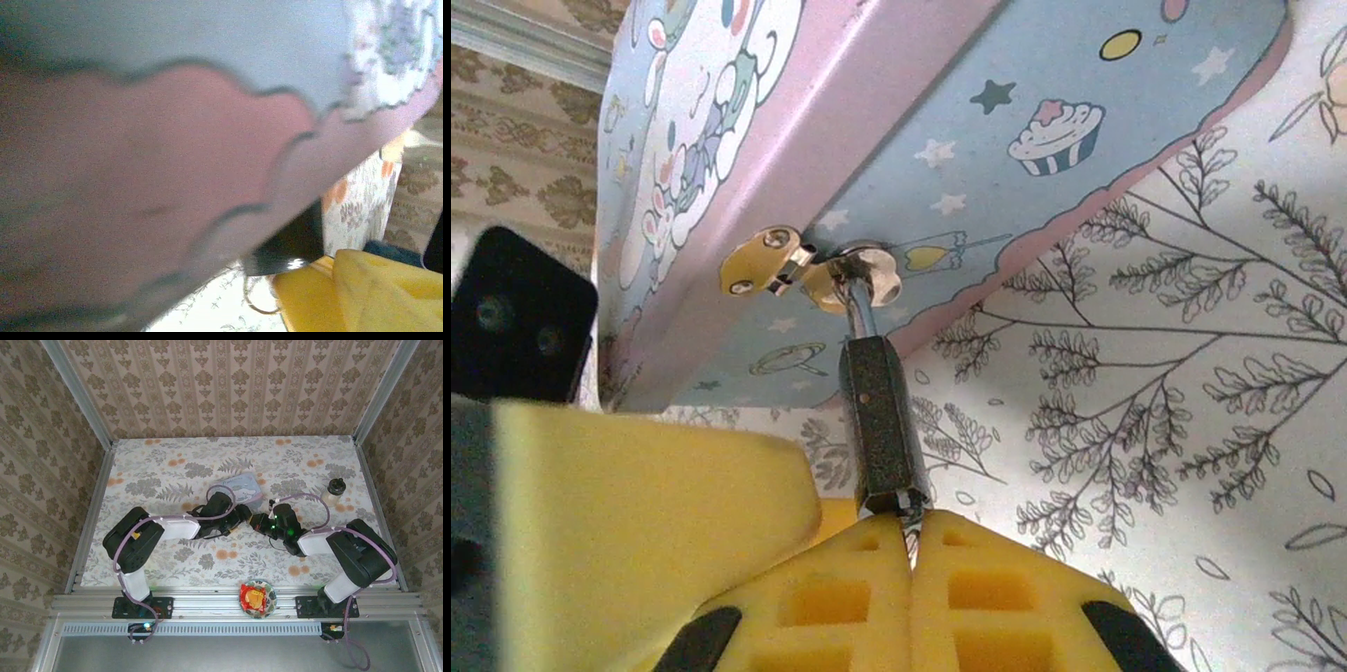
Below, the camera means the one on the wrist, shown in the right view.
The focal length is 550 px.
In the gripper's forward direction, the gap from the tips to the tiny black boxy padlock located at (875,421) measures 7 millimeters.
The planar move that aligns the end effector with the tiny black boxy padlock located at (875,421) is 6 millimeters left and 20 millimeters up.
